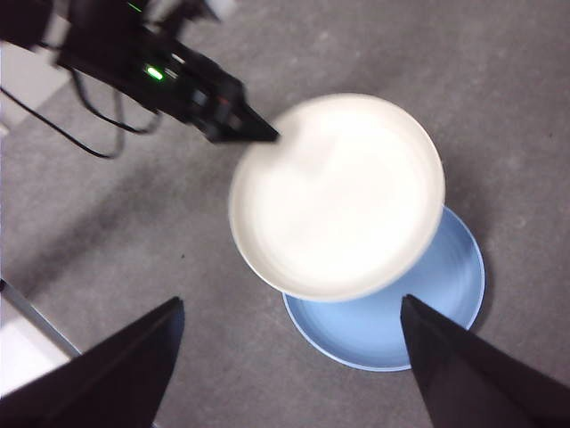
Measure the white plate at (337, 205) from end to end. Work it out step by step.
Actual size ~ 19.1 cm
Edge pixels: (263, 278), (413, 118)
Size in pixels = sqrt((413 - 263)**2 + (278 - 118)**2) = 219 px
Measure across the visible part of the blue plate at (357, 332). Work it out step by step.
Actual size ~ 18.3 cm
Edge pixels: (316, 347), (481, 258)
Size in pixels = sqrt((481 - 316)**2 + (347 - 258)**2) = 187 px
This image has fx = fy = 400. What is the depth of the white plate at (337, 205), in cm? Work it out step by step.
Distance from the camera = focal length * actual size / size in pixels = 400 * 19.1 / 219 = 34.9 cm
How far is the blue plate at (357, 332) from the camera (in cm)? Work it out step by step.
Distance from the camera = focal length * actual size / size in pixels = 400 * 18.3 / 187 = 39.1 cm
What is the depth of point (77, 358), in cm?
8.6
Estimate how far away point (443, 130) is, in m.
0.513
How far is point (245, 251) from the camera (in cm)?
36.0
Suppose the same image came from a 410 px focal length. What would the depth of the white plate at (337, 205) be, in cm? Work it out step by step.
Distance from the camera = focal length * actual size / size in pixels = 410 * 19.1 / 219 = 35.8 cm
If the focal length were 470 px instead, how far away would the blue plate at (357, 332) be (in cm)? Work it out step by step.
Distance from the camera = focal length * actual size / size in pixels = 470 * 18.3 / 187 = 46.0 cm
